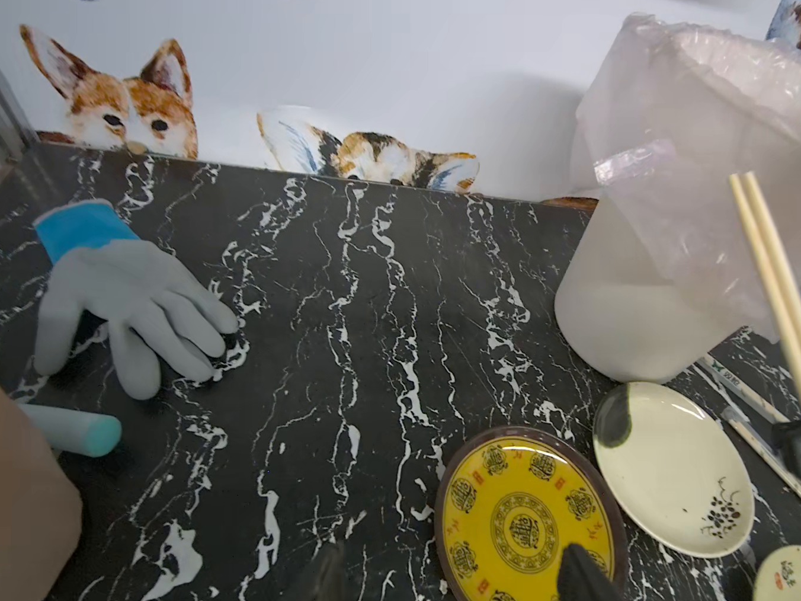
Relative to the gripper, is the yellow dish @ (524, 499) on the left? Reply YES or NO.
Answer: NO
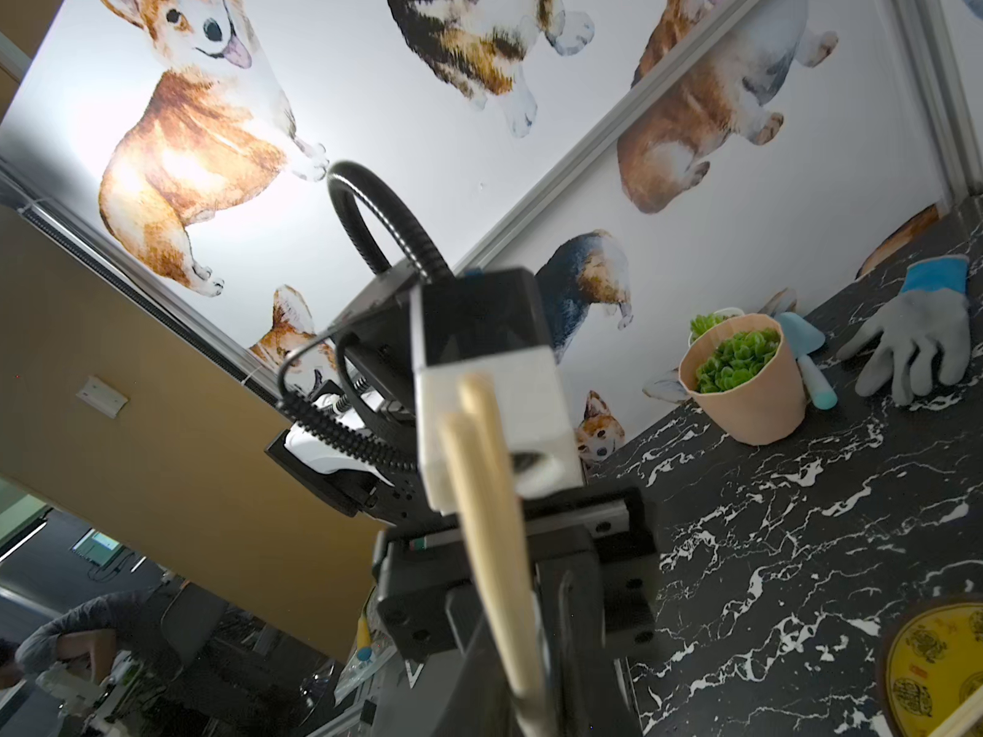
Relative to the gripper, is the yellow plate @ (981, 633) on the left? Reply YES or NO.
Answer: NO
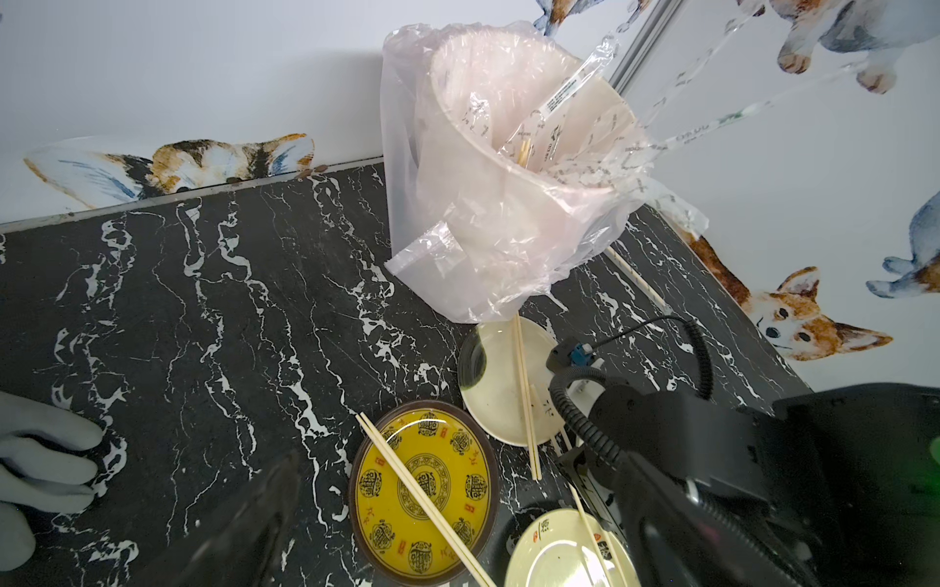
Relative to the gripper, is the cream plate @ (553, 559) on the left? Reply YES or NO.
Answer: NO
